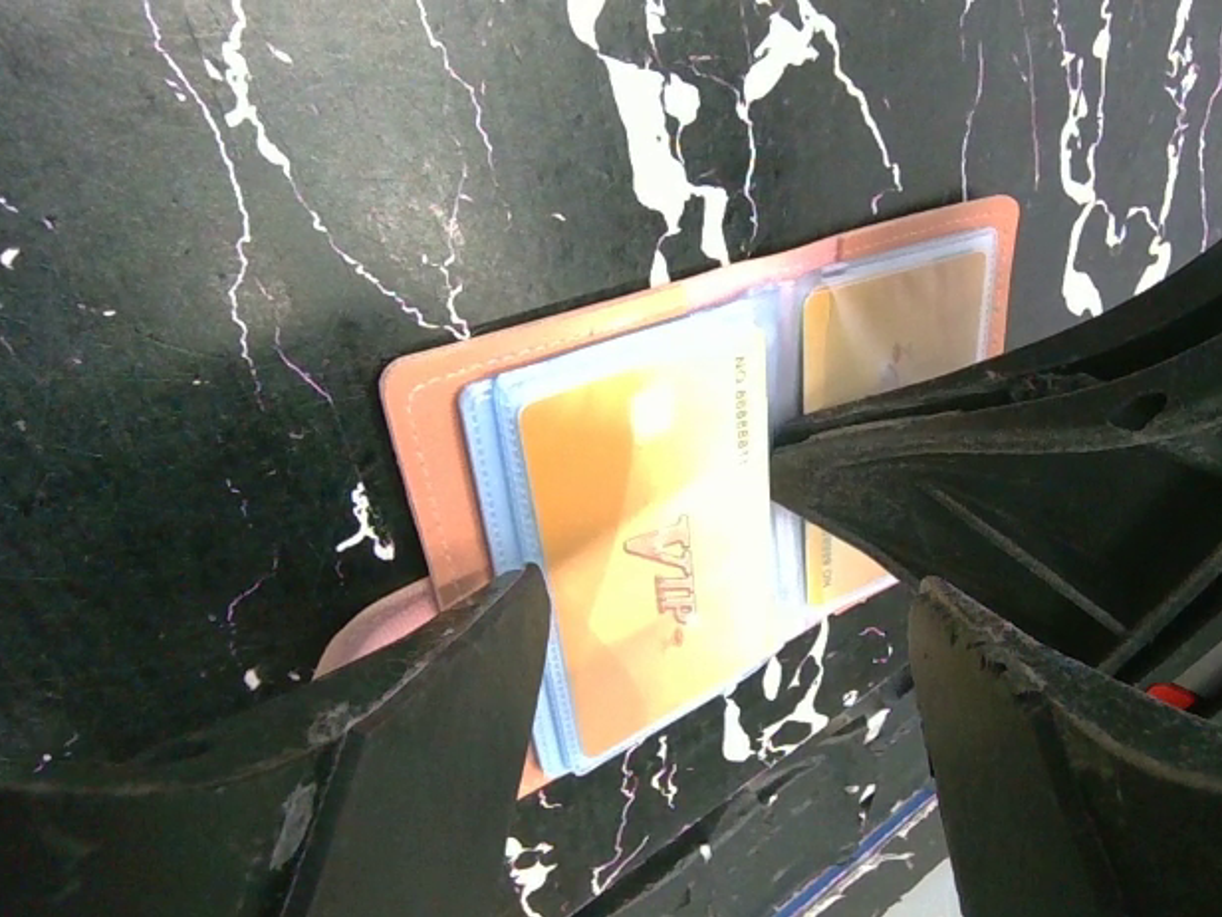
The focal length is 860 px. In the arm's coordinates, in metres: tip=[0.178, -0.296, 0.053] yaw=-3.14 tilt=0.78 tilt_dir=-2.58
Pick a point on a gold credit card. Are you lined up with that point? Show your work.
Gold credit card: pixel (647, 441)
Where the gripper would land, going straight down: (628, 521)
Error right in the picture ~ 0.006 m
Error up in the picture ~ 0.015 m
Picture right, in the arm's axes = (cos(yaw), sin(yaw)) = (cos(-3.14), sin(-3.14)) = (-1.000, -0.002)
Picture up, in the arm's axes = (-sin(yaw), cos(yaw)) = (0.002, -1.000)
Move = error right * picture right + error up * picture up = 0.006 * (-1.000, -0.002) + 0.015 * (0.002, -1.000) = (-0.006, -0.015) m
Target = tip + move = (0.178, -0.296) + (-0.006, -0.015) = (0.172, -0.311) m
Distance to move = sqrt((-0.006)**2 + (-0.015)**2) = 0.016 m
Lined up (within 0.02 m)? 0.016 < 0.02, so yes
